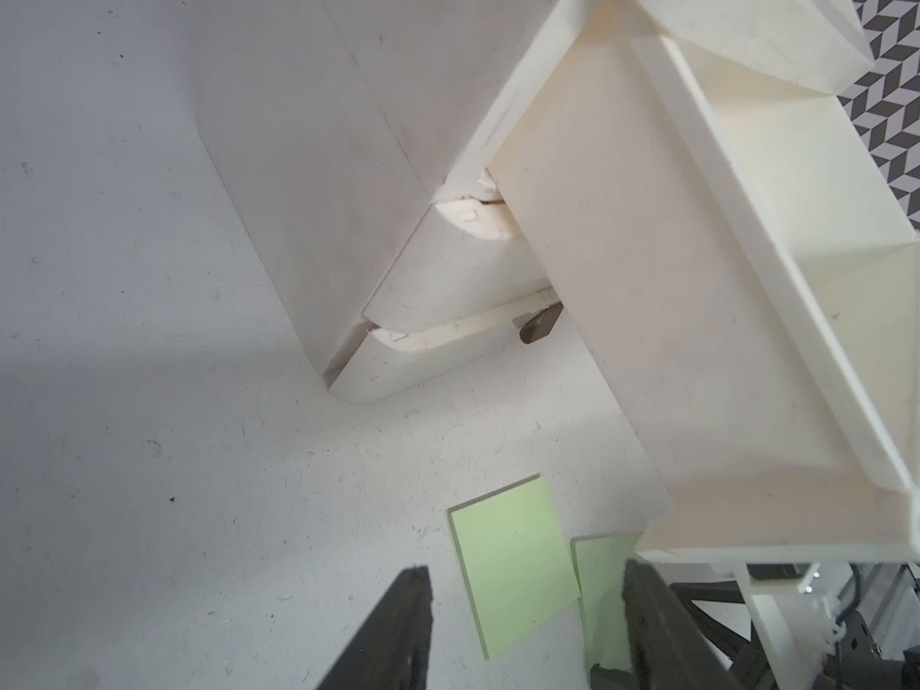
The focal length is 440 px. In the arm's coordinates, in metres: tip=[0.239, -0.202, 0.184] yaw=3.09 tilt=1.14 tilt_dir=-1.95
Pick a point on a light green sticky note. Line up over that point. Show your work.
Light green sticky note: pixel (508, 536)
Spot straight below the gripper: (306, 601)
Gap right in the image ~ 0.119 m
Gap up in the image ~ 0.037 m
Image right, in the arm's axes = (cos(yaw), sin(yaw)) = (cos(3.09), sin(3.09)) = (-0.999, 0.052)
Image up, in the arm's axes = (-sin(yaw), cos(yaw)) = (-0.052, -0.999)
Move = gap right * image right + gap up * image up = 0.119 * (-0.999, 0.052) + 0.037 * (-0.052, -0.999) = (-0.121, -0.031) m
New position = tip + move = (0.239, -0.202) + (-0.121, -0.031) = (0.118, -0.233) m
Distance to move = sqrt((-0.121)**2 + (-0.031)**2) = 0.125 m
Lined up already (within 0.02 m)? 0.125 >= 0.02, so no
